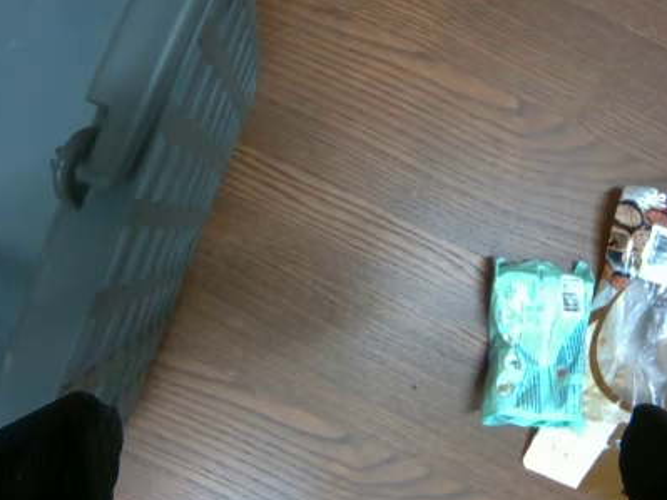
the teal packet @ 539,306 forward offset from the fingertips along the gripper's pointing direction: 25.6 centimetres.
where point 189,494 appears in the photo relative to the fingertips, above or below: Below.
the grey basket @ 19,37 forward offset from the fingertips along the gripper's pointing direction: 33.2 centimetres.
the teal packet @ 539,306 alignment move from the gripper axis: Right: 12.5 centimetres / down: 14.6 centimetres.
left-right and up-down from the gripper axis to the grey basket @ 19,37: Left: 24.5 centimetres / up: 3.0 centimetres.
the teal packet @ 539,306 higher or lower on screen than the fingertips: Higher.
